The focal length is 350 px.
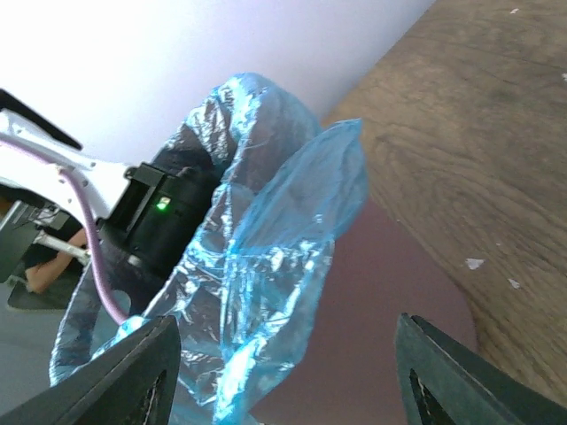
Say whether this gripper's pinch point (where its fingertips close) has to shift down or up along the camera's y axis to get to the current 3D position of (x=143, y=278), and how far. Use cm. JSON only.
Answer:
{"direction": "down", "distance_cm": 2.5}

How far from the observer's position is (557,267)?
0.958ft

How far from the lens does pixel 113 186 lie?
26.3 centimetres

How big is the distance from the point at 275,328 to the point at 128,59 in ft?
2.389

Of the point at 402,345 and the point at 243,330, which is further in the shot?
the point at 243,330

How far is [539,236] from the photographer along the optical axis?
31.5 cm

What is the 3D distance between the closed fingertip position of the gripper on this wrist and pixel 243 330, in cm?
2.3

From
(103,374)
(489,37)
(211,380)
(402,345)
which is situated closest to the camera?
(103,374)

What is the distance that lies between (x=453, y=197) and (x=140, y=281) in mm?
353

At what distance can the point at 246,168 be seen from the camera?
15.5 cm

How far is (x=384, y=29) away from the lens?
2.441ft

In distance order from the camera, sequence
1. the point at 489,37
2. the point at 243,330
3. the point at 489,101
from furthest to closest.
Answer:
the point at 489,37, the point at 489,101, the point at 243,330

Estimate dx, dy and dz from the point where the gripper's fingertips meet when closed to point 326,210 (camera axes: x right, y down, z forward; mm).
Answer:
(16, -35, 45)

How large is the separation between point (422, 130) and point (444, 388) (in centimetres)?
49.7

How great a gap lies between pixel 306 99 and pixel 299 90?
0.029m

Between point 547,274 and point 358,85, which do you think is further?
point 358,85

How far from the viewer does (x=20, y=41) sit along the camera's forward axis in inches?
24.56

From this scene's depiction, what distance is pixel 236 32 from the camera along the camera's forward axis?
0.692 meters

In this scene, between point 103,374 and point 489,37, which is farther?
point 489,37

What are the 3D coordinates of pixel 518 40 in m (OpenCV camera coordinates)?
(0.318, -0.231, 0.459)

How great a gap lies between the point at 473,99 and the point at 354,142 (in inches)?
14.84

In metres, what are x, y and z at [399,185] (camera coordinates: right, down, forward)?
(0.164, -0.038, 0.483)

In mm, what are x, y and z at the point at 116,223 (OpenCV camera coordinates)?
(-123, 8, 257)

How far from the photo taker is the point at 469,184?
400 millimetres

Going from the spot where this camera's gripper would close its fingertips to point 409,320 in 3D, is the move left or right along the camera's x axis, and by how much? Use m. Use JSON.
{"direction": "right", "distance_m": 0.031}

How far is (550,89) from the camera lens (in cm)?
38.5

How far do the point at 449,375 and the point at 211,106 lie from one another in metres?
0.259
